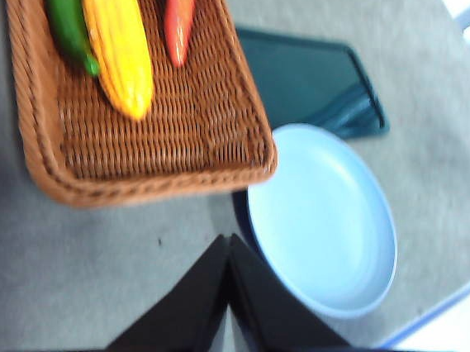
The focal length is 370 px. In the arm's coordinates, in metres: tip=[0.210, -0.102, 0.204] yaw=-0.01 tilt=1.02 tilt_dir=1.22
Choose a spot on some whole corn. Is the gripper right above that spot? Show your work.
Whole corn: pixel (119, 42)
Where the gripper would land: (101, 329)
Offset right in the picture ≈ -0.037 m, after correcting for the viewing angle (in raw pixels, the point is right of the landing spot)
Offset up in the picture ≈ 0.199 m
Picture right, in the arm's axes = (cos(yaw), sin(yaw)) = (cos(-0.01), sin(-0.01)) = (1.000, -0.010)
Picture up, in the arm's axes = (-sin(yaw), cos(yaw)) = (0.010, 1.000)
Move = offset right × picture right + offset up × picture up = -0.037 × (1.000, -0.010) + 0.199 × (0.010, 1.000) = (-0.035, 0.199) m
New position = tip + move = (0.210, -0.102) + (-0.035, 0.199) = (0.175, 0.097) m
Length of the move = √((-0.035)² + 0.199²) = 0.202 m
Lined up (within 0.02 m)? 0.202 ≥ 0.02, so no
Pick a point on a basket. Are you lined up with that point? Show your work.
Basket: pixel (165, 138)
Where the gripper would land: (101, 329)
Offset right in the picture ≈ 0.024 m
Offset up in the picture ≈ 0.158 m
Picture right, in the arm's axes = (cos(yaw), sin(yaw)) = (cos(-0.01), sin(-0.01)) = (1.000, -0.010)
Picture up, in the arm's axes = (-sin(yaw), cos(yaw)) = (0.010, 1.000)
Move = offset right × picture right + offset up × picture up = 0.024 × (1.000, -0.010) + 0.158 × (0.010, 1.000) = (0.026, 0.158) m
New position = tip + move = (0.210, -0.102) + (0.026, 0.158) = (0.236, 0.056) m
Length of the move = √(0.026² + 0.158²) = 0.160 m
Lined up (within 0.02 m)? 0.160 ≥ 0.02, so no
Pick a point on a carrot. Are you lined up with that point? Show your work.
Carrot: pixel (182, 1)
Where the gripper would land: (101, 329)
Offset right in the picture ≈ 0.012 m
Offset up in the picture ≈ 0.289 m
Picture right, in the arm's axes = (cos(yaw), sin(yaw)) = (cos(-0.01), sin(-0.01)) = (1.000, -0.010)
Picture up, in the arm's axes = (-sin(yaw), cos(yaw)) = (0.010, 1.000)
Move = offset right × picture right + offset up × picture up = 0.012 × (1.000, -0.010) + 0.289 × (0.010, 1.000) = (0.015, 0.289) m
New position = tip + move = (0.210, -0.102) + (0.015, 0.289) = (0.225, 0.187) m
Length of the move = √(0.015² + 0.289²) = 0.289 m
Lined up (within 0.02 m)? 0.289 ≥ 0.02, so no
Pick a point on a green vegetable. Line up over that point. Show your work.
Green vegetable: pixel (66, 9)
Where the gripper would land: (101, 329)
Offset right in the picture ≈ -0.081 m
Offset up in the picture ≈ 0.229 m
Picture right, in the arm's axes = (cos(yaw), sin(yaw)) = (cos(-0.01), sin(-0.01)) = (1.000, -0.010)
Picture up, in the arm's axes = (-sin(yaw), cos(yaw)) = (0.010, 1.000)
Move = offset right × picture right + offset up × picture up = -0.081 × (1.000, -0.010) + 0.229 × (0.010, 1.000) = (-0.079, 0.230) m
New position = tip + move = (0.210, -0.102) + (-0.079, 0.230) = (0.131, 0.128) m
Length of the move = √((-0.079)² + 0.230²) = 0.243 m
Lined up before the move (within 0.02 m)? 0.243 ≥ 0.02, so no
